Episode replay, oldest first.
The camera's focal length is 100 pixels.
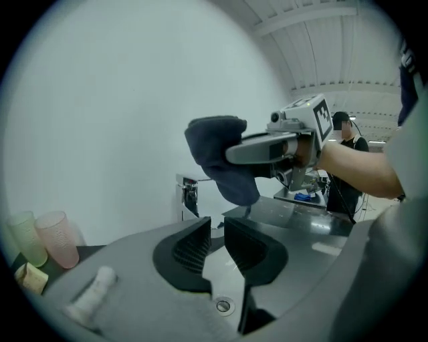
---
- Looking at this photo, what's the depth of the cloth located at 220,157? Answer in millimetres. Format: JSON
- {"result_mm": 125}
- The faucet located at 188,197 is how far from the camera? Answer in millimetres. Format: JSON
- {"result_mm": 210}
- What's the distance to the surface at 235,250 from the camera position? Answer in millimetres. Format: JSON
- {"result_mm": 80}
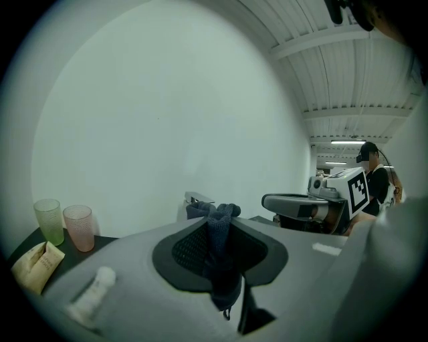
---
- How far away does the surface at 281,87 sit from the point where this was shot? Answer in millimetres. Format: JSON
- {"result_mm": 901}
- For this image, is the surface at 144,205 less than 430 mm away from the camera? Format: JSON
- {"result": true}
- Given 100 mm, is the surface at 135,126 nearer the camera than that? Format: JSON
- {"result": false}
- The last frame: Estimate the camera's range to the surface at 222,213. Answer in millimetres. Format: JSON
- {"result_mm": 104}
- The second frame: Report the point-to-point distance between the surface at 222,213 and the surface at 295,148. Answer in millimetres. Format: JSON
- {"result_mm": 1593}
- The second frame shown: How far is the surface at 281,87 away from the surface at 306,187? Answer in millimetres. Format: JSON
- {"result_mm": 2847}
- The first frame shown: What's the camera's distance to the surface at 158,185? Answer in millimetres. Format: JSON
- {"result_mm": 237}
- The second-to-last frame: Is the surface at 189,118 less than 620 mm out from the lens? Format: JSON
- {"result": true}
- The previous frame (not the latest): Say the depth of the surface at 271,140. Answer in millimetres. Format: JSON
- {"result_mm": 114}
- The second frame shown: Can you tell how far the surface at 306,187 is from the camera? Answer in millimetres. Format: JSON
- {"result_mm": 2352}
